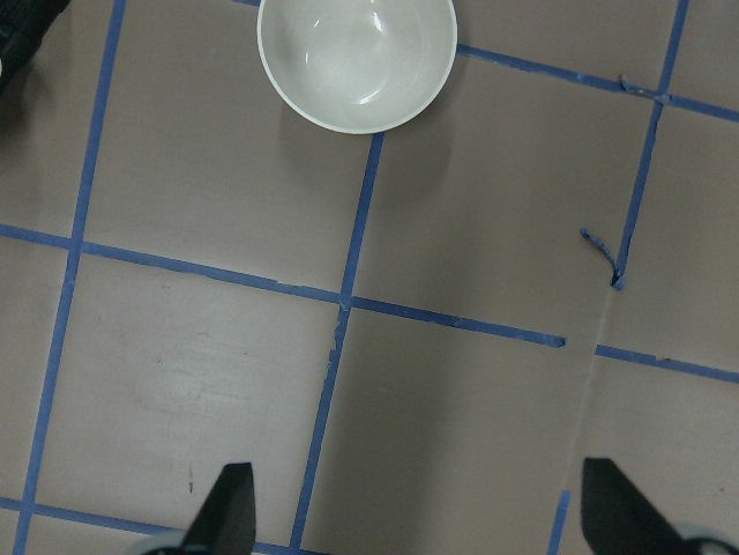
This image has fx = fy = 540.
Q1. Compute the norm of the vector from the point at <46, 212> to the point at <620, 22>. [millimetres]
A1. 541 mm

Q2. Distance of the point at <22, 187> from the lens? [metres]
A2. 0.461 m

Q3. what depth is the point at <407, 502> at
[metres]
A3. 0.498 m

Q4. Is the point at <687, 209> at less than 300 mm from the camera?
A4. No

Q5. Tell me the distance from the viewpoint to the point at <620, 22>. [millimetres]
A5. 489 mm

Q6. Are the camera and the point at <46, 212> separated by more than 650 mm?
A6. No

